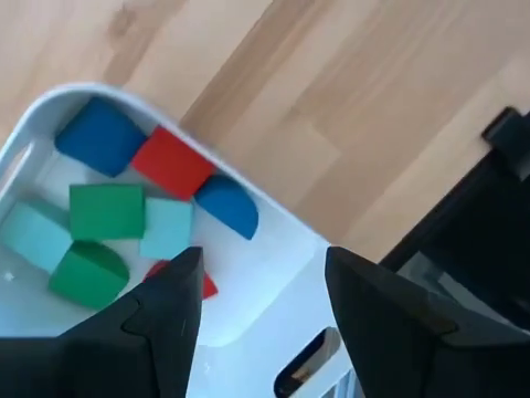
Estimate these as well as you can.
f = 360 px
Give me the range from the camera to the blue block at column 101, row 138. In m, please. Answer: The depth is 0.180 metres.
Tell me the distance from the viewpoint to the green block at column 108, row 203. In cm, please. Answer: Maybe 19.6 centimetres.
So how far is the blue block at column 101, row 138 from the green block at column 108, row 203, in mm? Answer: It comes to 37 millimetres.
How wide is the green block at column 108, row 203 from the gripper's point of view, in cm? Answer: Around 4.0 centimetres, I'd say.
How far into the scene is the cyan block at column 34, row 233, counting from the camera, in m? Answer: Depth: 0.200 metres.
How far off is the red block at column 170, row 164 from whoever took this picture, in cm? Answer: It's 19.0 centimetres away.
